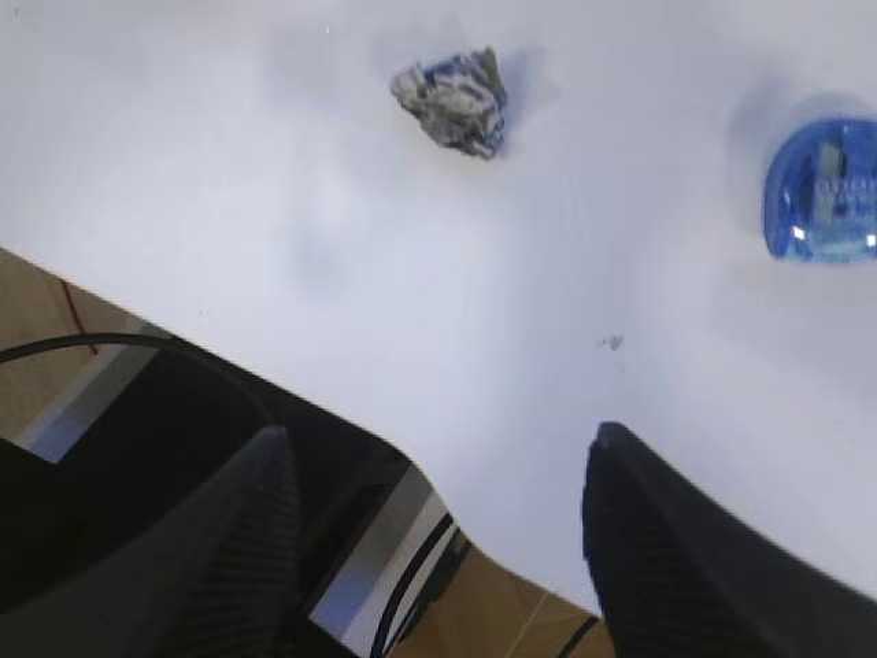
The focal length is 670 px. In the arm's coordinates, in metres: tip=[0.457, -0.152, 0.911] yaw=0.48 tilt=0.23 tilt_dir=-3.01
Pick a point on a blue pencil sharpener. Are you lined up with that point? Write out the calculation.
Blue pencil sharpener: pixel (820, 191)
Going straight down, the gripper lands at: (503, 262)
Gap right in the picture ≈ 0.090 m
Gap up in the picture ≈ 0.030 m
Picture right, in the arm's axes = (cos(yaw), sin(yaw)) = (cos(0.48), sin(0.48)) = (0.887, 0.462)
Picture up, in the arm's axes = (-sin(yaw), cos(yaw)) = (-0.462, 0.887)
Move = gap right × picture right + gap up × picture up = 0.090 × (0.887, 0.462) + 0.030 × (-0.462, 0.887) = (0.066, 0.068) m
New position = tip + move = (0.457, -0.152) + (0.066, 0.068) = (0.523, -0.084) m
Length of the move = √(0.066² + 0.068²) = 0.095 m
Lined up (within 0.02 m)? 0.095 ≥ 0.02, so no
